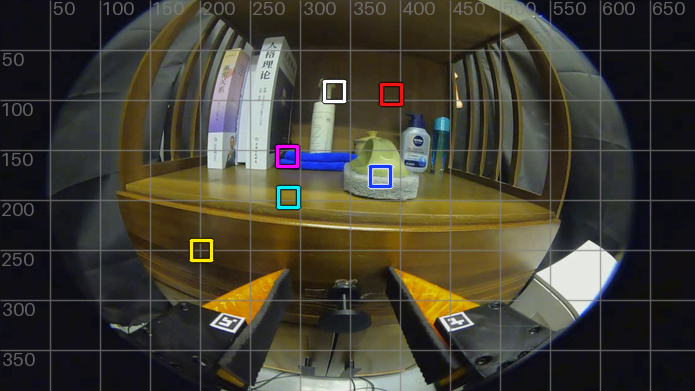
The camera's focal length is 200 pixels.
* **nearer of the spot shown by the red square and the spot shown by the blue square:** The spot shown by the blue square.
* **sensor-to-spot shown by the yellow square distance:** 0.13 m.
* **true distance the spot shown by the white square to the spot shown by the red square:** 0.14 m.
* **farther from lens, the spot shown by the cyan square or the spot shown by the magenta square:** The spot shown by the magenta square.
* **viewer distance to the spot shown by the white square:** 0.43 m.
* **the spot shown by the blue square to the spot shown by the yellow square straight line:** 0.17 m.
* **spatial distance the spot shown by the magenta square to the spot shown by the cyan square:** 0.17 m.
